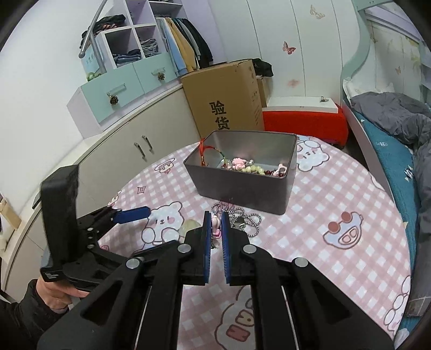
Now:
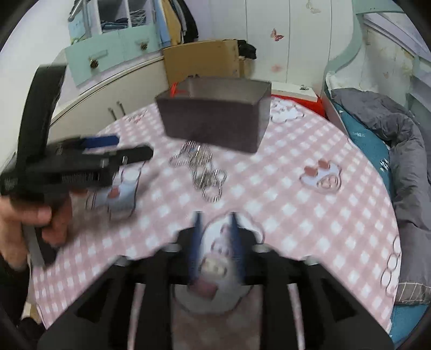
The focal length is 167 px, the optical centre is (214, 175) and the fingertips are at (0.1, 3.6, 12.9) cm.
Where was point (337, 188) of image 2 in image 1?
[357, 240]
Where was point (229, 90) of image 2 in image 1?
[256, 143]
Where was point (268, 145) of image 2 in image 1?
[296, 202]
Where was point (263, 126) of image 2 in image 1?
[291, 181]
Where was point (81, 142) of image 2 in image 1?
[113, 214]
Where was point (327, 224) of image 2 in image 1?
[343, 278]
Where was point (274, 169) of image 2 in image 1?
[300, 230]
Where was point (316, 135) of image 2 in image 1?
[341, 182]
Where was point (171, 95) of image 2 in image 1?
[199, 155]
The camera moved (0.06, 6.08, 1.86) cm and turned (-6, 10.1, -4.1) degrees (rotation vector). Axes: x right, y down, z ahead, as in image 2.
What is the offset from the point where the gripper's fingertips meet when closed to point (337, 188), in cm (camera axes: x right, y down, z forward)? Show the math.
In image 1: (357, 240)
Lens distortion: too large to triangulate
Depth by eye ~ 15.2 cm
Right of the camera ~ 13.9 cm
Down from the camera ~ 1.4 cm
Offset = (right, down, depth) - fingertips = (13.9, 1.4, 15.2) - (0.1, 3.6, 12.9) = (13.8, -2.2, 2.3) cm
Between the fingers? no
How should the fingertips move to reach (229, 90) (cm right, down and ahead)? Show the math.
In image 1: (256, 143)
Lens distortion: too large to triangulate
Depth by eye ~ 24.1 cm
Right of the camera ~ 2.3 cm
Down from the camera ~ -13.6 cm
Offset = (right, down, depth) - fingertips = (2.3, -13.6, 24.1) - (0.1, 3.6, 12.9) = (2.2, -17.2, 11.2) cm
Between the fingers? no
